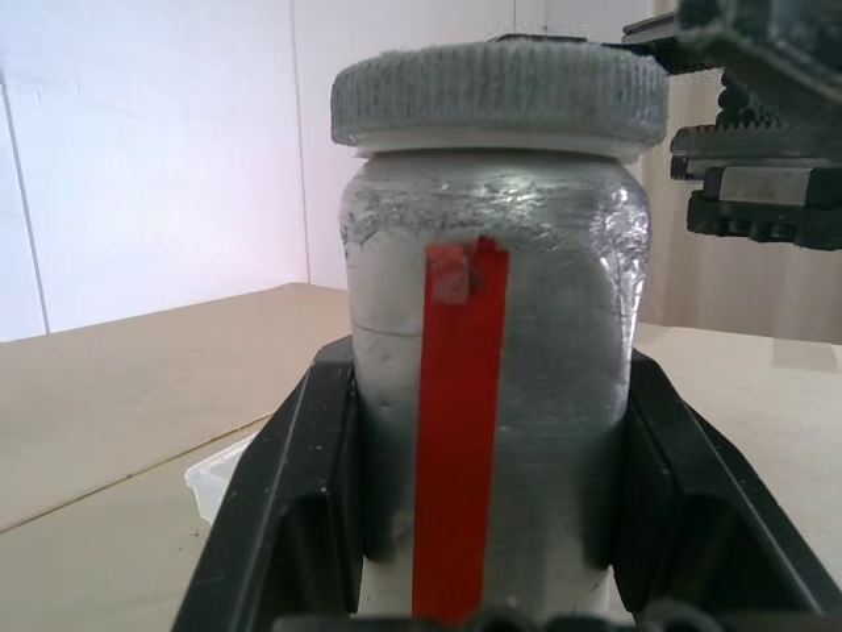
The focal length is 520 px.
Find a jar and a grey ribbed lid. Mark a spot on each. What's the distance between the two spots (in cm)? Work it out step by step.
Jar: pixel (497, 144), depth: about 5.9 cm
Grey ribbed lid: pixel (574, 88), depth: about 5.6 cm
Gap in the image plane: about 1.0 cm
Depth gap = 5.9 - 5.6 = 0.3 cm
Total distance = sqrt(gap in the image plane^2 + depth gap^2) = sqrt(1.0^2 + 0.3^2) = 1.0 cm
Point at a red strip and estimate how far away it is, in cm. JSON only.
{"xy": [466, 275], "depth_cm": 5.8}
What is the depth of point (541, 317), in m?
0.061
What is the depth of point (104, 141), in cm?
62.1
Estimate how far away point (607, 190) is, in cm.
6.1
